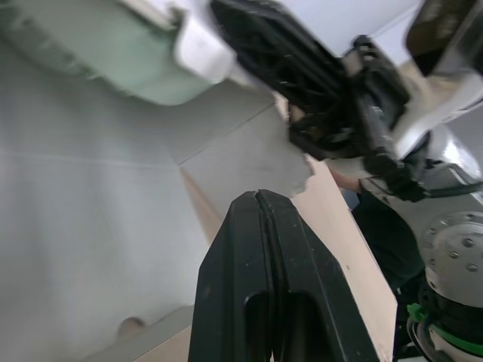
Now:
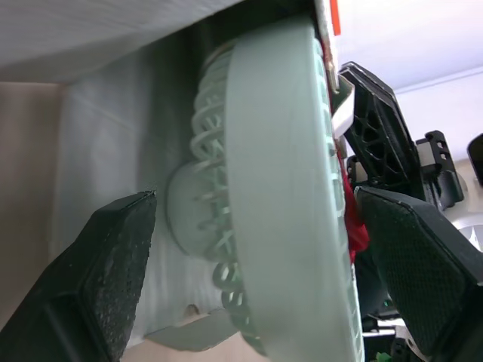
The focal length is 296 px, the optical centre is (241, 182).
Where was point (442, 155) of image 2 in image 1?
[367, 57]
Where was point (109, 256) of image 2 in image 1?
on the gripper
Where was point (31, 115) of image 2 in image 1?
out of view
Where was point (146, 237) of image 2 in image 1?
on the gripper
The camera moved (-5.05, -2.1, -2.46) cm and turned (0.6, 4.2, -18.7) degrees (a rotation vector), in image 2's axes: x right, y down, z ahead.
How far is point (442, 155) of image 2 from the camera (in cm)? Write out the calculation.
In image 1: (367, 57)
Lens distortion: small
Corrected for the turn = (367, 57) rotated by (-0.6, -4.2, 18.7) degrees = (373, 106)
Parallax in x = 373 - 442 = -69 px
Pixels from centre = 373 - 241 = 132 px
Depth = (focal length × move right - pixels from centre × move ahead) / parallax = (296 × (-5.05) - 132 × (-2.46)) / (-69) = (-1494.8 - (-324.72)) / (-69) = -1170.08 / (-69) = 17.0 cm
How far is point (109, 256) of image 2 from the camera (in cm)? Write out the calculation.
In image 1: it moves with the camera, so can't triangulate
Depth ≈ 6.4 cm
